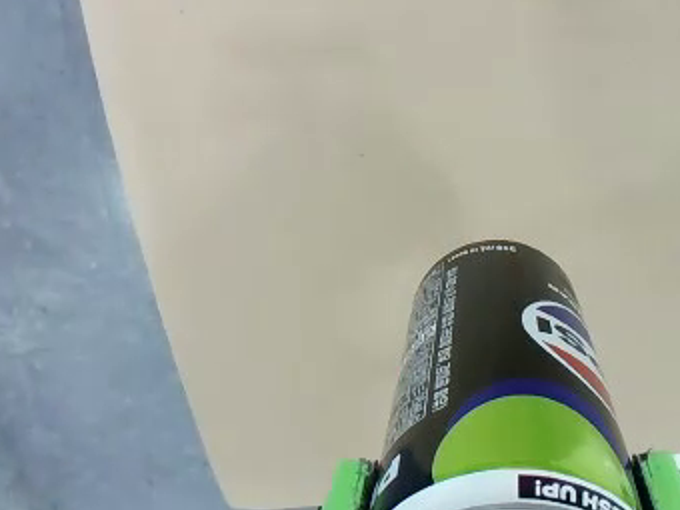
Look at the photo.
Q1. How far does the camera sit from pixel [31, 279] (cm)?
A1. 158 cm from the camera.

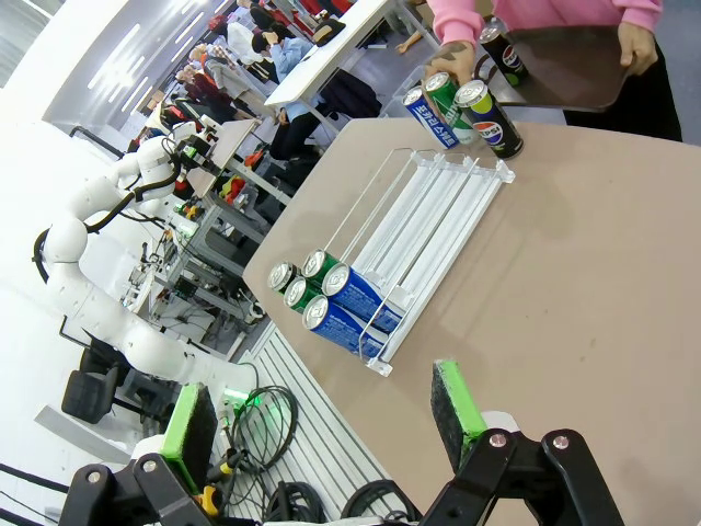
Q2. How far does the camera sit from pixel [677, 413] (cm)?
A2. 28 cm from the camera.

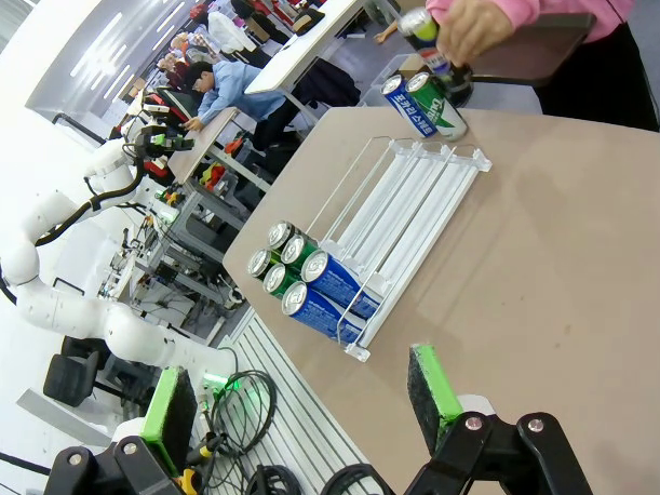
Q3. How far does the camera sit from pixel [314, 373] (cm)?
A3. 64 cm from the camera.

